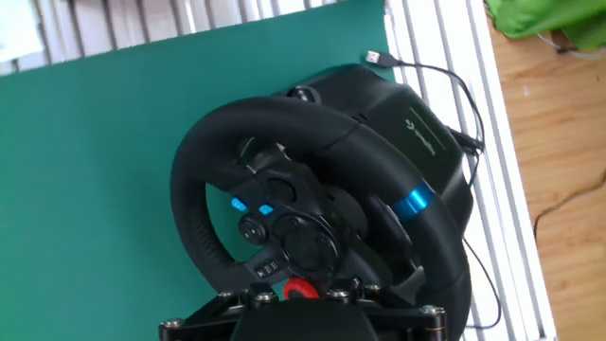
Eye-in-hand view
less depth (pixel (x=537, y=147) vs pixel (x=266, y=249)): pixel (x=266, y=249)
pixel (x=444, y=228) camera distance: 27.2 centimeters
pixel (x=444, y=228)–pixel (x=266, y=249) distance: 18.3 centimeters
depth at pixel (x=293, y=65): 52.8 centimeters
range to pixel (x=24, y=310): 51.6 centimeters
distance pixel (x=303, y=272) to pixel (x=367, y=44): 30.2 centimeters
